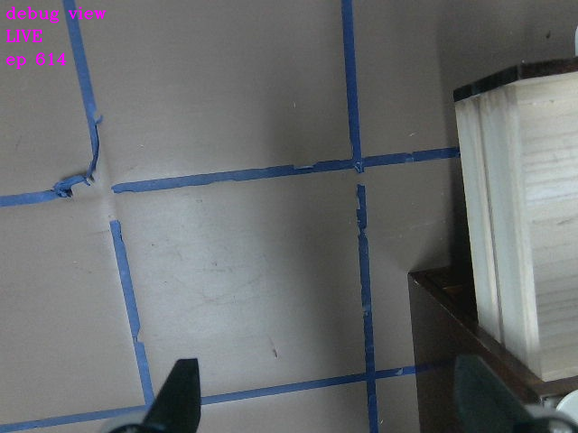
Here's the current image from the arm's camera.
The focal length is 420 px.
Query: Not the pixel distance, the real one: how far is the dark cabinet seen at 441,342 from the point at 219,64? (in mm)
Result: 323 mm.
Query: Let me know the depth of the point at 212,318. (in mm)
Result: 433 mm.
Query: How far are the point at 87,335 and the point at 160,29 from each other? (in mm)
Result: 306 mm.
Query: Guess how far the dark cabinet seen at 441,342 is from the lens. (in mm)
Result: 377 mm.
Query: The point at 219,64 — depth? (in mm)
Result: 380 mm.
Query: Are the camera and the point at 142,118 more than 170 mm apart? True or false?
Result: True.
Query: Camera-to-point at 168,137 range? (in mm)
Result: 390 mm.
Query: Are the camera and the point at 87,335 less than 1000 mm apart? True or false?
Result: True.
